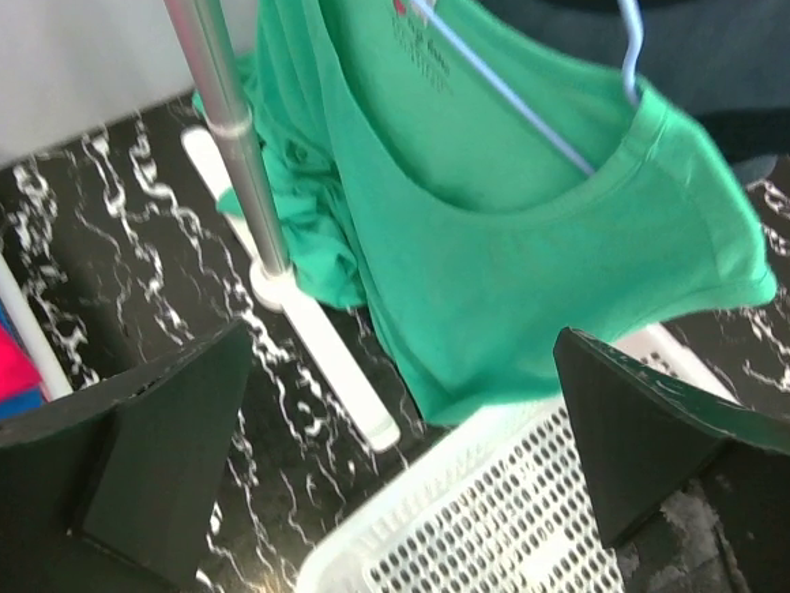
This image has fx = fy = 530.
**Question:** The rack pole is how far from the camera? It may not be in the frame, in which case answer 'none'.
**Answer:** 27.6 centimeters

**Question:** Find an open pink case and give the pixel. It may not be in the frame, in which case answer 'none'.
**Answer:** none

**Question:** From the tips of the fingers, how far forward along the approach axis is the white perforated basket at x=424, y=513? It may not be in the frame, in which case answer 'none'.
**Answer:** 5.5 centimeters

